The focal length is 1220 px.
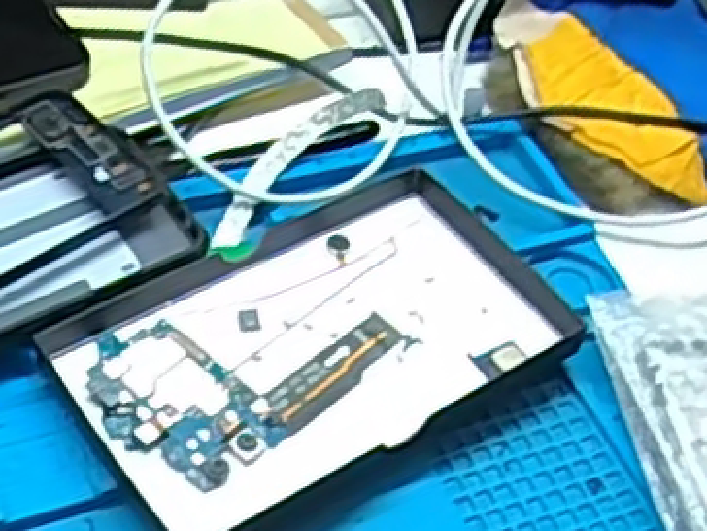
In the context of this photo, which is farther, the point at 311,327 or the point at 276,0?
the point at 276,0

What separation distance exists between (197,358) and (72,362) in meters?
0.045

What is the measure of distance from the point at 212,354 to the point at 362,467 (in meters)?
0.070

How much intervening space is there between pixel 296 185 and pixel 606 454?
0.169 meters

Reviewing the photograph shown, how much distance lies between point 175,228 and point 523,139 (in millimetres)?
175

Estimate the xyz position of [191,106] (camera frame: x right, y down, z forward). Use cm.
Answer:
(-7.2, -7.1, 53.7)

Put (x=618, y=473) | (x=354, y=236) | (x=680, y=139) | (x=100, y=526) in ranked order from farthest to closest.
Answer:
(x=680, y=139)
(x=354, y=236)
(x=618, y=473)
(x=100, y=526)

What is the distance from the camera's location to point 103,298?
0.448m

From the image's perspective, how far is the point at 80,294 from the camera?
0.449 meters

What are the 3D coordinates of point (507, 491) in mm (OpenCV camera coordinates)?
(55, 80, 438)

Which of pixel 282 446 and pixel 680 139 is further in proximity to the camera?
pixel 680 139

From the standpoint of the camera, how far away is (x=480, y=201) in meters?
0.539

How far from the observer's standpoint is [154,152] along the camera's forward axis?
19.83 inches

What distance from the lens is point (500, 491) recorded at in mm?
437

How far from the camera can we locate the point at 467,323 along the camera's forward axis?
0.473 meters

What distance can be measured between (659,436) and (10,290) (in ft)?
0.789

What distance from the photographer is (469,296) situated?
48.3 cm

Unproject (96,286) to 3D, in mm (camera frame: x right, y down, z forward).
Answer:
(-97, 8, 453)

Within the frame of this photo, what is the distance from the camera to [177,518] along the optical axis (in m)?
0.389

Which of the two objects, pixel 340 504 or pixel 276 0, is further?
pixel 276 0

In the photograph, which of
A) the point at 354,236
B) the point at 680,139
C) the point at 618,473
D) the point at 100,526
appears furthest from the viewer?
the point at 680,139

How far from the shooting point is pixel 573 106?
1.804 feet

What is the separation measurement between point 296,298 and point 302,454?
0.077 m
